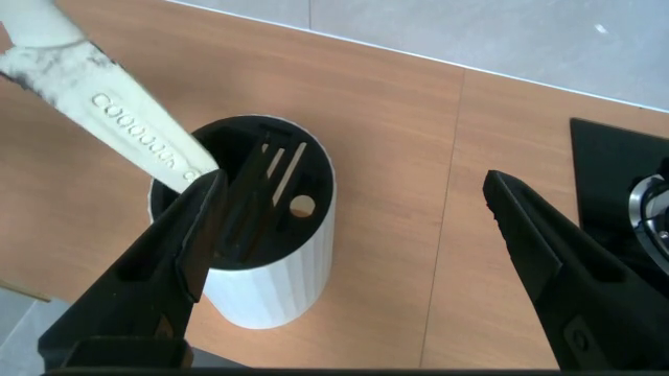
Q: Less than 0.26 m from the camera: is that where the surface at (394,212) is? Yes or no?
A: No.
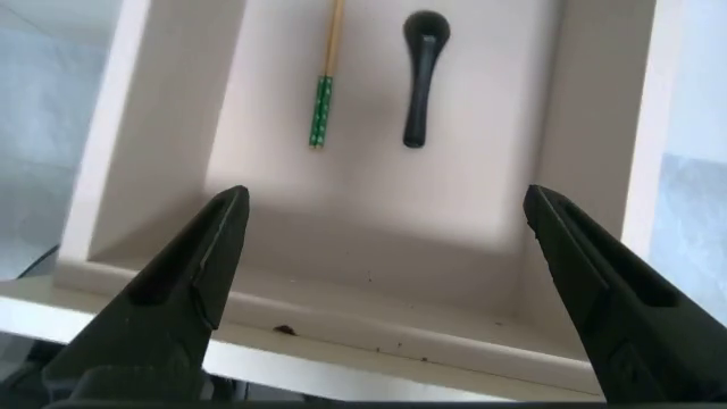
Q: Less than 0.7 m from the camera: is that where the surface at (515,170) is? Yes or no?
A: Yes.
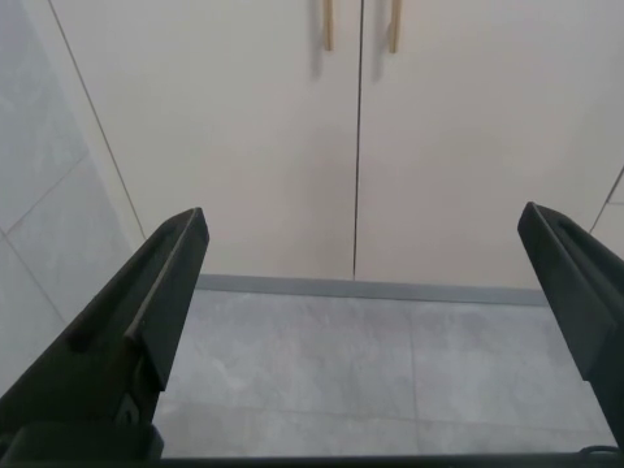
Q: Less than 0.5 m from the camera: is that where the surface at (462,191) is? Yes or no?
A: No.
